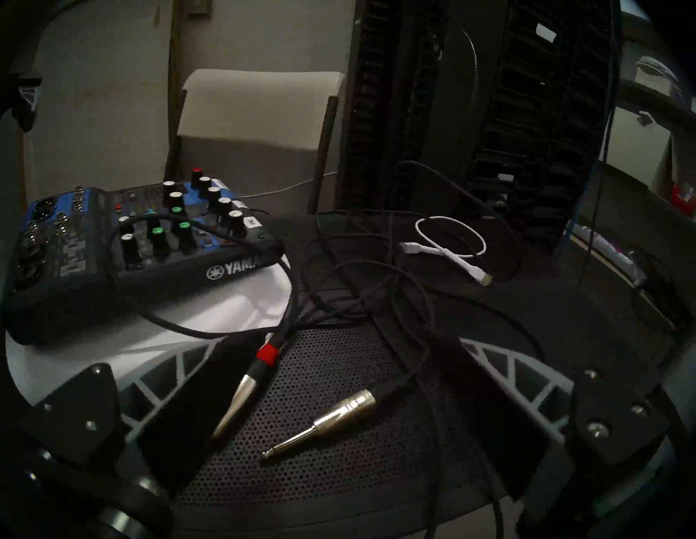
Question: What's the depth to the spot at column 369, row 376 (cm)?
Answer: 17.2 cm.

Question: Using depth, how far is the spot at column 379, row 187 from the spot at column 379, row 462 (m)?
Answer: 1.031 m.

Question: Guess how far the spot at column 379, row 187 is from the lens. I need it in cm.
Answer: 106.3 cm.

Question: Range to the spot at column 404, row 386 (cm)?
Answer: 16.7 cm.

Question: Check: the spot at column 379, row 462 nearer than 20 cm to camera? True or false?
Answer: True.

